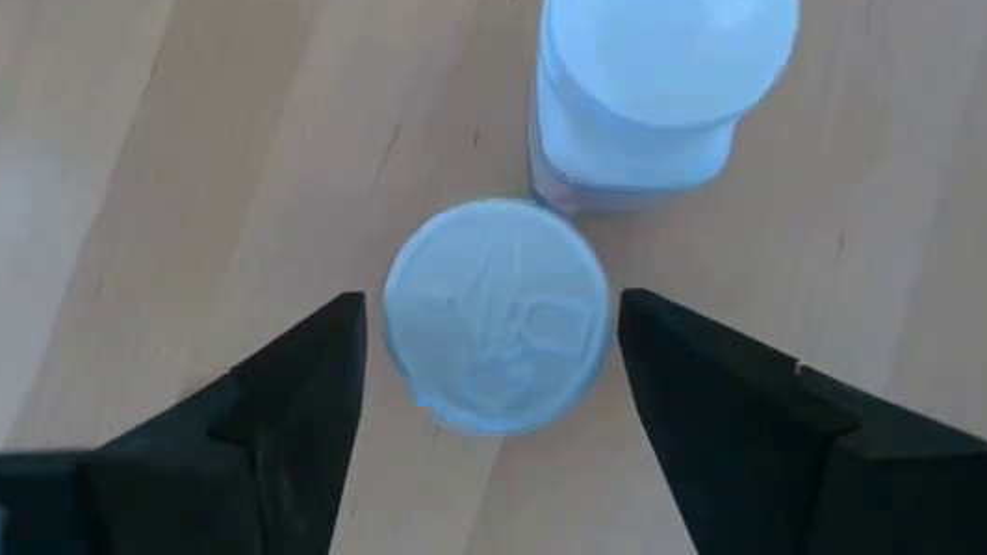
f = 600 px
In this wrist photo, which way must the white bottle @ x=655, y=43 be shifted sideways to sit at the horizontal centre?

left

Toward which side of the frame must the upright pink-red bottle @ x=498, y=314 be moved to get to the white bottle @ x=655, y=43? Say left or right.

right

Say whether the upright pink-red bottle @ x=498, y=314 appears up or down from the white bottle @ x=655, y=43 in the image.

down

